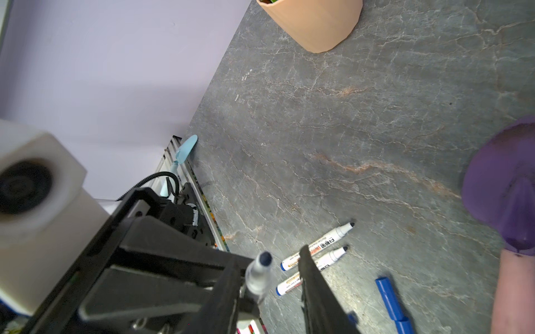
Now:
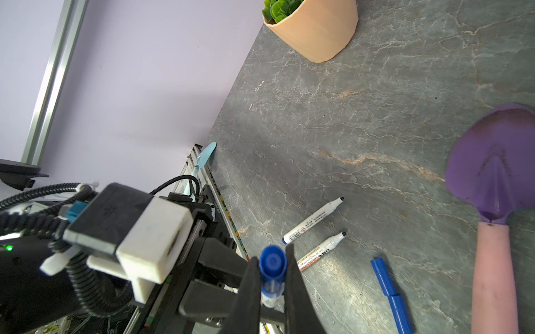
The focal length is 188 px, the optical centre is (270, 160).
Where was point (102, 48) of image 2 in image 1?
[49, 17]
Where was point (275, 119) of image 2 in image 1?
[265, 114]
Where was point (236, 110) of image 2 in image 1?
[220, 101]
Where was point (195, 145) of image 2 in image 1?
[173, 137]
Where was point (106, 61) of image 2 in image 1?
[56, 33]
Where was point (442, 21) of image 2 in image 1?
[459, 16]
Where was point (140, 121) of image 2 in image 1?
[105, 109]
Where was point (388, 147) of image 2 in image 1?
[395, 156]
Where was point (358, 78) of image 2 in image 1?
[361, 74]
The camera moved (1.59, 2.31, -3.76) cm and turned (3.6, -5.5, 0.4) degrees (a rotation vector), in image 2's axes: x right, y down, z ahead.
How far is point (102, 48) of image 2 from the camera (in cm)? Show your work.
Same point in image 1: (49, 17)
Lens distortion: small, but non-square pixels can throw off triangulation
Depth by eye ~ 47.8 cm
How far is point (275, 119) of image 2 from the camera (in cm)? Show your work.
Same point in image 1: (265, 114)
Lens distortion: small
Corrected for the turn = (265, 114) rotated by (-3.6, 5.5, -0.4) degrees = (283, 126)
Disparity in x = 283 - 275 = 8 px, too small to triangulate
Depth by eye ~ 42.6 cm
